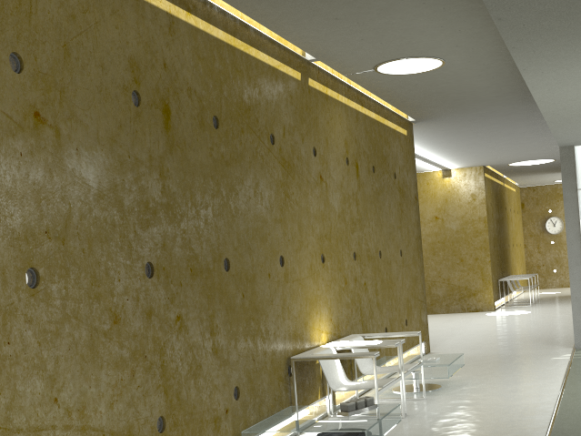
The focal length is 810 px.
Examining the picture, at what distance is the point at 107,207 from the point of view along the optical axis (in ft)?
14.6

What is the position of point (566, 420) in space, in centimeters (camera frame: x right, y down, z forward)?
(220, 162, 623)

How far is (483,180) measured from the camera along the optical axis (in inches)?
708

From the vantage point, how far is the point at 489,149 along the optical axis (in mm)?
15237

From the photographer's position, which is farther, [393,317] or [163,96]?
[393,317]

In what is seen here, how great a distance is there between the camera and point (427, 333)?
37.3 ft

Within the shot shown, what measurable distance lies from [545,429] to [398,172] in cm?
509

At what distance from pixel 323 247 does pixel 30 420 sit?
4185 millimetres

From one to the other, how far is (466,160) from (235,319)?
471 inches

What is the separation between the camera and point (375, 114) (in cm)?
972

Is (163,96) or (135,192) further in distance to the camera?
(163,96)

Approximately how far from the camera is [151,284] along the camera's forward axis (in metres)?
4.76

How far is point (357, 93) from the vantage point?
9.11 meters

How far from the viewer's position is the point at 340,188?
822 centimetres

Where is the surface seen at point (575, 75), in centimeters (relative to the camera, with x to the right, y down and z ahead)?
(219, -110, 611)

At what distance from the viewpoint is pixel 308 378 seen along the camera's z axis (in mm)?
6923

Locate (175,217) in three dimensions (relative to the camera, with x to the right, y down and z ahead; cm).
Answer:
(-71, 0, 510)

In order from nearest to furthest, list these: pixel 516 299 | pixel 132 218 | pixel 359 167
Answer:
pixel 132 218
pixel 359 167
pixel 516 299

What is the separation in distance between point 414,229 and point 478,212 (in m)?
7.34

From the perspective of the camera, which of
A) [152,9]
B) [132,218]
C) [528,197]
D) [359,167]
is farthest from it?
[528,197]

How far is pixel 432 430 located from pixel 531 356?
4204 mm

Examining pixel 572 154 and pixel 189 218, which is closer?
pixel 189 218

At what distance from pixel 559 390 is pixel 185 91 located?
4.67 meters
